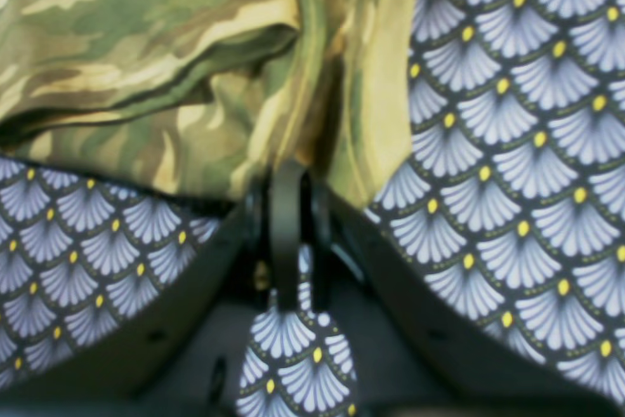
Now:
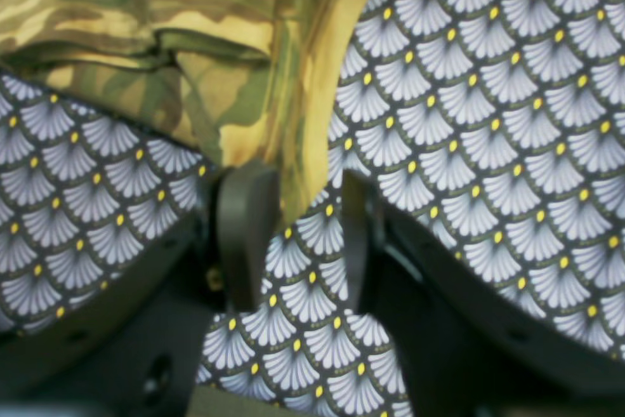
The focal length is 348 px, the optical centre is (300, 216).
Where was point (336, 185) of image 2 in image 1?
hidden
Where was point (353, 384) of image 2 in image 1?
out of view
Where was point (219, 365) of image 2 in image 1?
out of view
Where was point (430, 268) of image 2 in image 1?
on the gripper
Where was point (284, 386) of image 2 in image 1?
out of view
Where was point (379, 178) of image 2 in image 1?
hidden
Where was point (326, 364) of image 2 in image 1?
out of view
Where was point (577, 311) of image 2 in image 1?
out of view
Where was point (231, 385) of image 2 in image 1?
out of view
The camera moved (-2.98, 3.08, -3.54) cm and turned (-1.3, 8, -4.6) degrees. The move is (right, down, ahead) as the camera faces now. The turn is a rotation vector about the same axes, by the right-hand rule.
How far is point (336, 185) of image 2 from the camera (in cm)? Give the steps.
Match in image 1: hidden, so can't triangulate
Depth ≈ 20.1 cm
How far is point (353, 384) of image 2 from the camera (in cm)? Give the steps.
Match in image 1: out of view, so can't triangulate
Depth ≈ 19.8 cm
